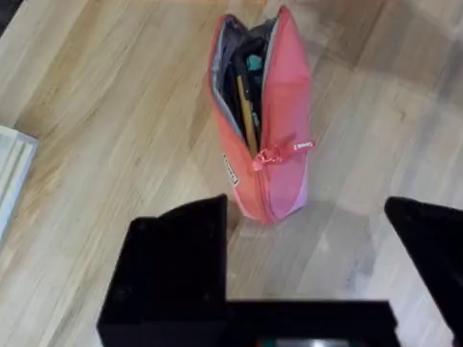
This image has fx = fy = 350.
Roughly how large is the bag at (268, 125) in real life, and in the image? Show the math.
Actual size ≈ 21.9 cm
Opposite edges: (248, 28), (287, 214)
Size in pixels = √((287 - 248)² + (214 - 28)²) = 190 px
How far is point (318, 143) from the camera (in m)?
0.421
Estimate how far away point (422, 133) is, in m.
0.412
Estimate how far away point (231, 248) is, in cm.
40.9
